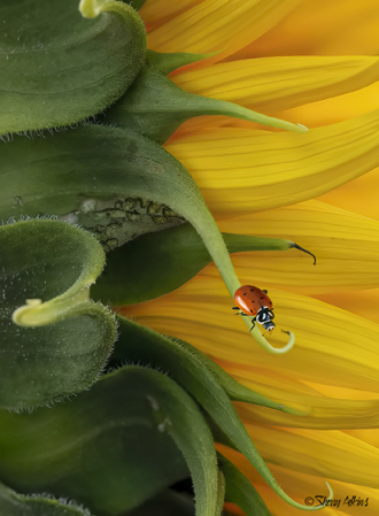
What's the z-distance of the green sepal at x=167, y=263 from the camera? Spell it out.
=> Thirteen centimetres
